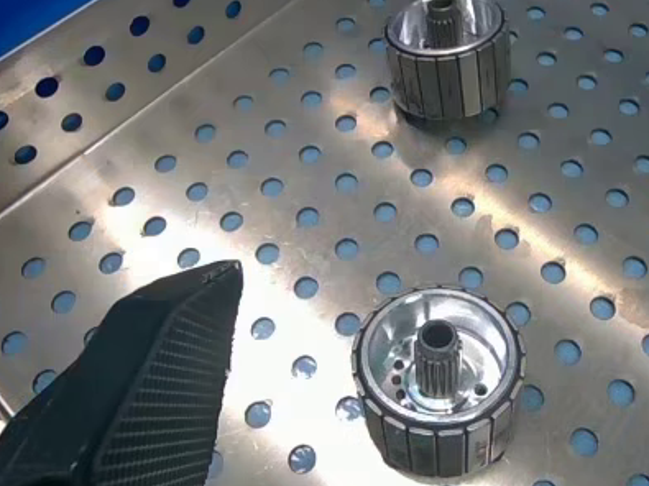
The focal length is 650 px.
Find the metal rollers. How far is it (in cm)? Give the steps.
Location: (439, 380)
Opposite edges: (438, 288), (438, 475)
Apparent span = 475 − 288 = 187 px
Actual span ≈ 4.4 cm
Depth = focal length × actual span / apparent span = 650 × 4.4 / 187 = 15.3 cm
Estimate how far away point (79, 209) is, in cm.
20.5
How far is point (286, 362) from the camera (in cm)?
17.8
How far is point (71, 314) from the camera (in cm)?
18.7
